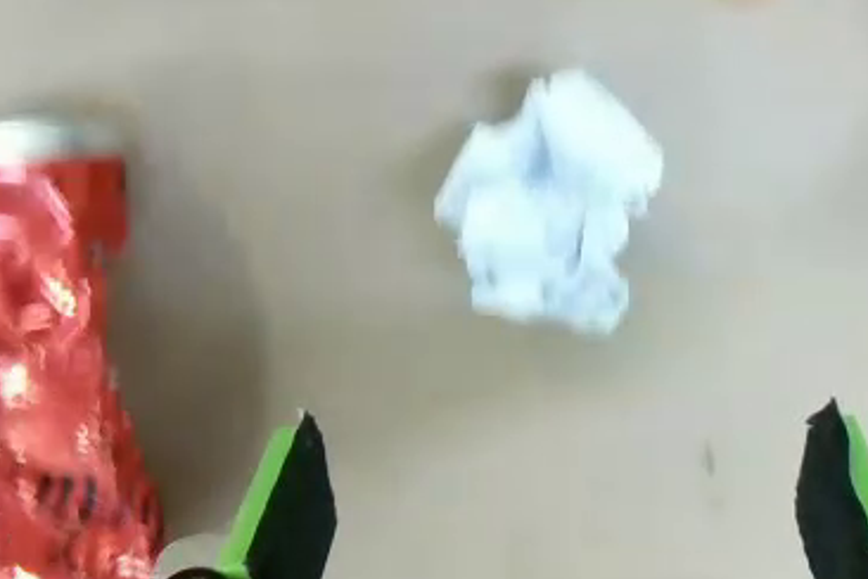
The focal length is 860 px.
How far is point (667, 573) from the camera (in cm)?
24.2
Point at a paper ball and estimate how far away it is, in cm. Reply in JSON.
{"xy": [551, 228], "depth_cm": 18.8}
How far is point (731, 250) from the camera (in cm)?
23.0
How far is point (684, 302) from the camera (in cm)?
23.0
